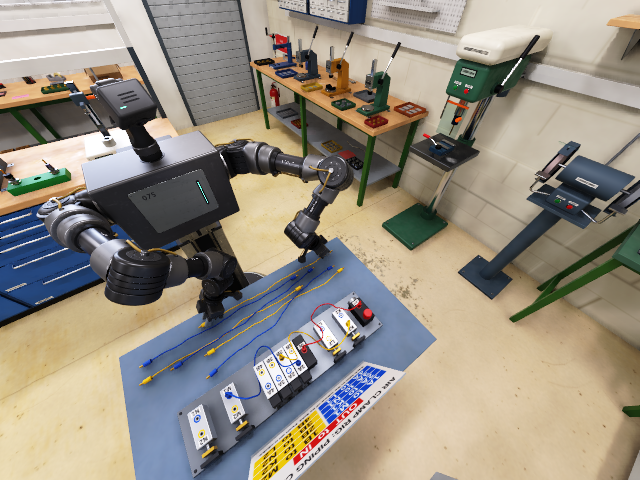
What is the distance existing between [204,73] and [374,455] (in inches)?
185.50

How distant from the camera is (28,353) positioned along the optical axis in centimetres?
160.6

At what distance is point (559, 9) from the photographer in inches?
50.09

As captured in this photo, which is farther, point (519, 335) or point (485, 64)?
point (519, 335)

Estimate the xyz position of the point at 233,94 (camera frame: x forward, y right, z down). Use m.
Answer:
(3.806, -1.435, -2.414)

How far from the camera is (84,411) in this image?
4.603 ft

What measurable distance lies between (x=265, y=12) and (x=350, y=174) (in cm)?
424.8

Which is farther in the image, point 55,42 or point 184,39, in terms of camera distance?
point 184,39

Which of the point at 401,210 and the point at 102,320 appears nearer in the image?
the point at 102,320

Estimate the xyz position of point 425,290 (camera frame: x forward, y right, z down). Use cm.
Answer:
(193.1, 88.8, 42.5)

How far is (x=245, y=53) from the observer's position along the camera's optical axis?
3.546 meters

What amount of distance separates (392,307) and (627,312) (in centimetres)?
199.4

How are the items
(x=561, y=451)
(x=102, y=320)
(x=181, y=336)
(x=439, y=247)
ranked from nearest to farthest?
(x=181, y=336) < (x=561, y=451) < (x=102, y=320) < (x=439, y=247)

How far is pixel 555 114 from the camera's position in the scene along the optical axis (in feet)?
4.799

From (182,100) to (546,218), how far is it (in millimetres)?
4528

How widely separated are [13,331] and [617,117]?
417.4 cm

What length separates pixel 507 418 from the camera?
4.572 ft

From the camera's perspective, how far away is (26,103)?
7.357ft

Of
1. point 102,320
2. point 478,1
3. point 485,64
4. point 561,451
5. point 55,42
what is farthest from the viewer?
point 55,42

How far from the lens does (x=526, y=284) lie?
6.470ft

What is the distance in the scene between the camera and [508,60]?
1197 millimetres

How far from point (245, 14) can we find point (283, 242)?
3486mm

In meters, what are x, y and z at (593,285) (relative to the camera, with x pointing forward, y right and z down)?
(1.690, 2.015, 0.335)
